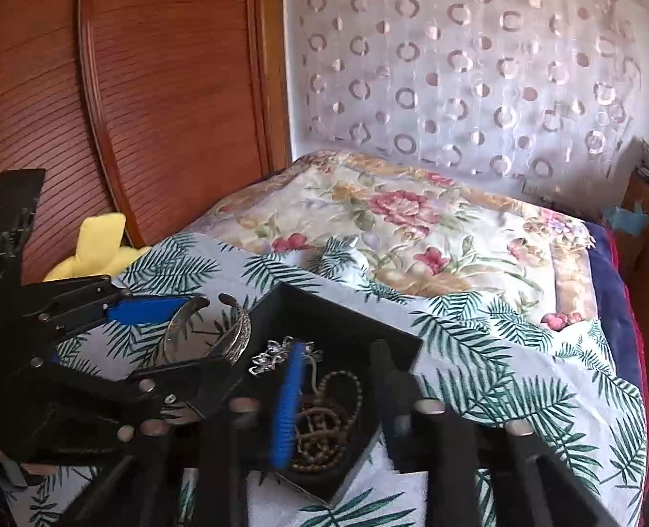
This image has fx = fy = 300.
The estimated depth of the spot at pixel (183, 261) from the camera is 379 millimeters.
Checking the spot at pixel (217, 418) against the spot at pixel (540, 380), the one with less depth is the spot at pixel (217, 418).
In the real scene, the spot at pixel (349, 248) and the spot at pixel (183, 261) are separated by 452 millimeters, point to point.
